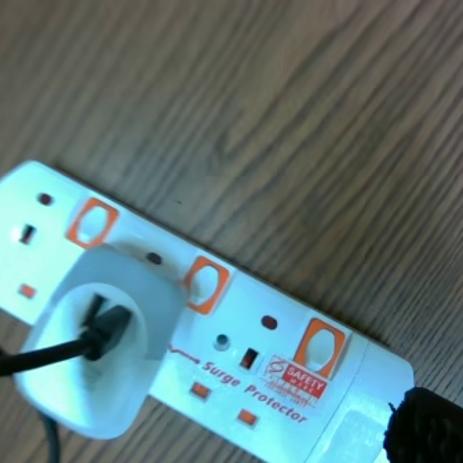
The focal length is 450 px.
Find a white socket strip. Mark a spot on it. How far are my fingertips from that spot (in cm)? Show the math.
Where the fingertips would meet: at (183, 409), depth ≈ 9.5 cm
White socket strip: at (285, 381), depth ≈ 18.1 cm
Ahead = object depth − fingertip depth = 18.1 − 9.5 = 8.6 cm
Right of the fingertips ≈ 4.1 cm
Down from the fingertips ≈ 2.0 cm
Total distance = √(ahead² + right² + down²) = √(8.6² + 4.1² + 2.0²) = 9.7 cm
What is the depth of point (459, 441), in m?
0.08
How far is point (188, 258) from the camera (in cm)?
18.9
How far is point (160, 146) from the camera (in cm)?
21.2
